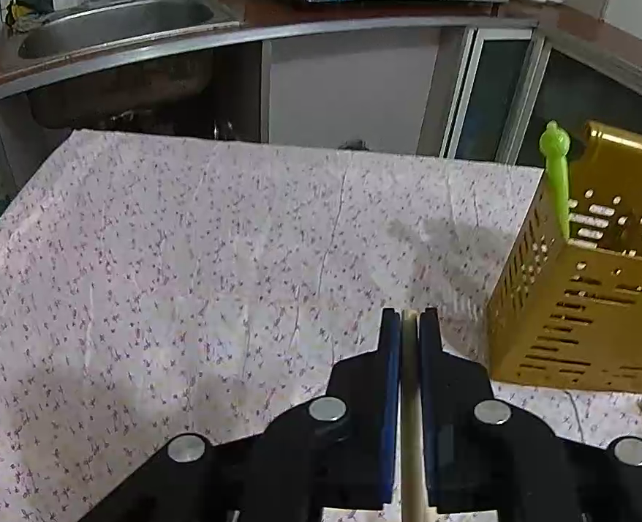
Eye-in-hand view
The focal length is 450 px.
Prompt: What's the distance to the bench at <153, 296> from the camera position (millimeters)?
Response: I'd estimate 332 millimeters.

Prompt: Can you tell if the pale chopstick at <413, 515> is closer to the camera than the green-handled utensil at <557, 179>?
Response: Yes

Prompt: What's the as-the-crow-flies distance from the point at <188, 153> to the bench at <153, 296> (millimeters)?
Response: Just about 197 millimeters.

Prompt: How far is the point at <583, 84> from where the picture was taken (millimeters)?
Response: The depth is 1153 millimeters.

